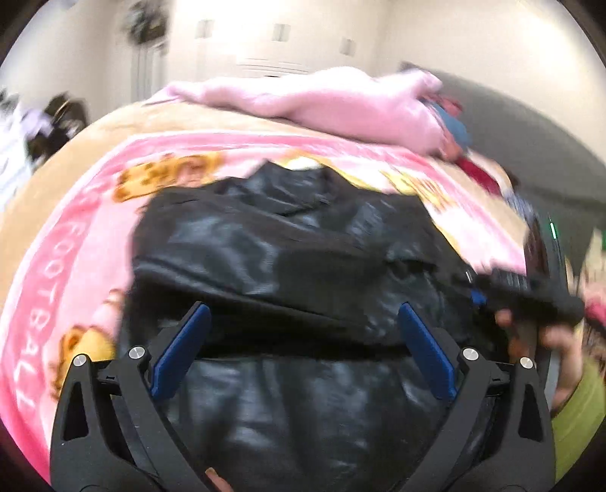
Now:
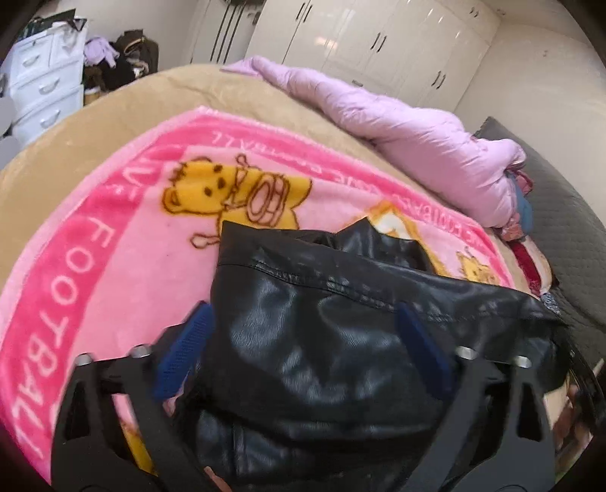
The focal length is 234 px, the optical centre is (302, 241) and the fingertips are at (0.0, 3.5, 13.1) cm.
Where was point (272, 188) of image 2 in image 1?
[193, 165]
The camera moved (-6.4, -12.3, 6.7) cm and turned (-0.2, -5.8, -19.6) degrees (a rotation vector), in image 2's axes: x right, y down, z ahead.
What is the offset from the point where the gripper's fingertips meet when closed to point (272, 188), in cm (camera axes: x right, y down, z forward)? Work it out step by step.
Same point in image 1: (193, 165)
Lens distortion: too large to triangulate
Estimated depth ≈ 34.4 cm
Right of the camera ≈ -4.5 cm
Down from the camera ≈ -8.0 cm
Offset = (right, down, depth) - fingertips = (-4.5, -8.0, 34.4) - (0.0, 3.5, 13.1) = (-4.5, -11.5, 21.3) cm
Between the fingers? no
